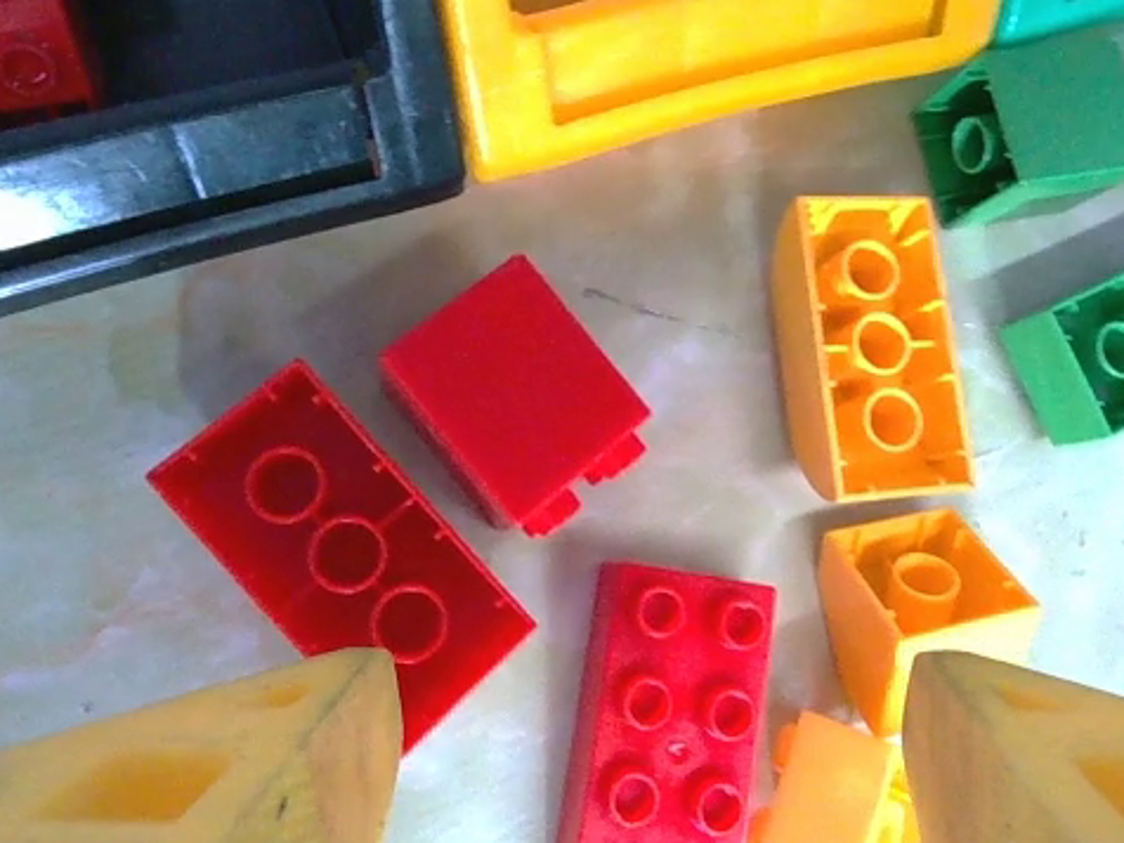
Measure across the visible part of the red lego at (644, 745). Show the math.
Physical size ~ 3.3 cm
Endpoints: (578, 735), (755, 763)
Size in the image = sqrt((755 - 578)**2 + (763 - 735)**2) = 179 px
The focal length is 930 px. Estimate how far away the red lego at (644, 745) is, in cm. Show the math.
Distance from the camera = focal length * physical size / size in the image = 930 * 3.3 / 179 = 17.1 cm
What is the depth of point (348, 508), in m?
0.16
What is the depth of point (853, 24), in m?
0.19
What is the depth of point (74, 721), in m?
0.16
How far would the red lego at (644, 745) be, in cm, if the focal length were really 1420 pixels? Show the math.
Distance from the camera = focal length * physical size / size in the image = 1420 * 3.3 / 179 = 26.2 cm
